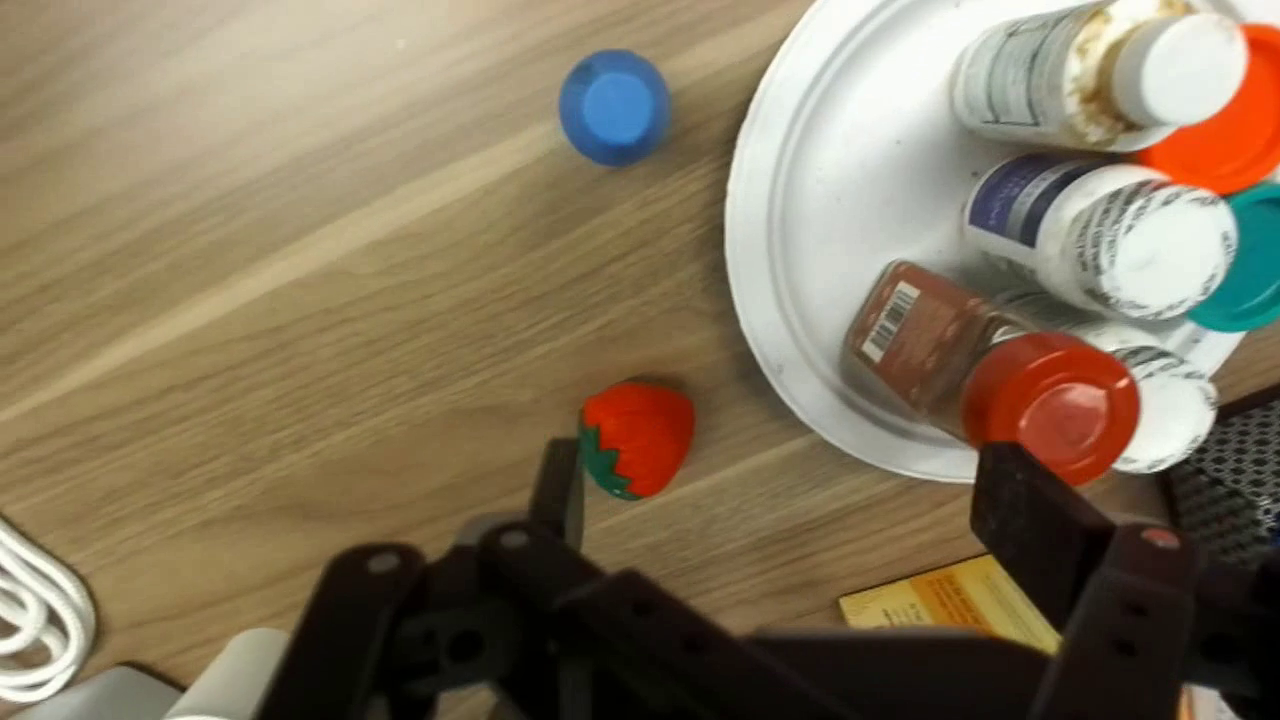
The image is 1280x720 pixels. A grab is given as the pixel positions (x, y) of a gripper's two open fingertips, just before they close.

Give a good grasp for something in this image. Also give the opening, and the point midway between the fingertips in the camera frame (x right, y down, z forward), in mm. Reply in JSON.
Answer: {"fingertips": [[559, 428], [717, 414]], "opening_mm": 65, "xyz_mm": [-2, 23, 302]}

